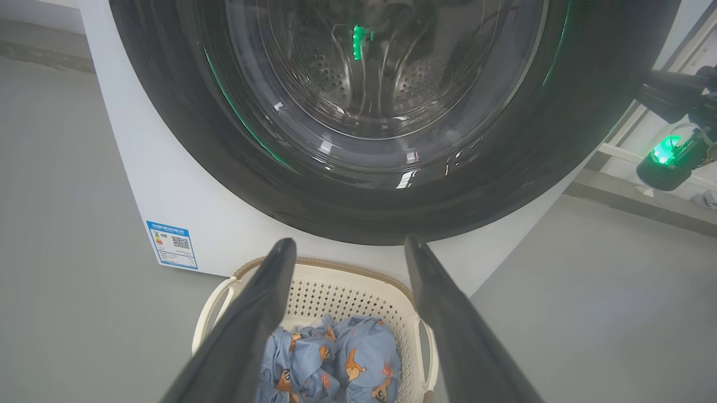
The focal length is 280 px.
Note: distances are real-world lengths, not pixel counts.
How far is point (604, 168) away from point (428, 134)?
1.549m

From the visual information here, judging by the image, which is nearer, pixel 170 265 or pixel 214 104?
pixel 214 104

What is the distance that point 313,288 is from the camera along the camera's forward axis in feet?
1.526

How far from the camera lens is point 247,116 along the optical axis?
1.015 feet

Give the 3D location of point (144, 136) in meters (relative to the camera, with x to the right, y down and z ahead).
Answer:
(-0.261, -0.074, 0.331)

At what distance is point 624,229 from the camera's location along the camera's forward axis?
3.562 feet

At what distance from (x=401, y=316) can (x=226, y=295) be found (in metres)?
0.263

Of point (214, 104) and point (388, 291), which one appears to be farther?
point (388, 291)

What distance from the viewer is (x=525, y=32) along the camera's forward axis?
25.3 centimetres

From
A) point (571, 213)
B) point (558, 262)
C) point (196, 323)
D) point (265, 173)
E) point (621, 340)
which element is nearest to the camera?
point (265, 173)

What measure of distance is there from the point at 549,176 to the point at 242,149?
1.129 ft

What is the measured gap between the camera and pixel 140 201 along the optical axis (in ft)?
1.291

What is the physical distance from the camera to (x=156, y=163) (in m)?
0.354

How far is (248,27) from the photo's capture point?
0.890 feet

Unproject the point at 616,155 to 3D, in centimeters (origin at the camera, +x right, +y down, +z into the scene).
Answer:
(117.9, -18.7, 121.8)

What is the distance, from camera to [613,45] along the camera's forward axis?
225 mm

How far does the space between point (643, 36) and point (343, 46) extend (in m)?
0.274
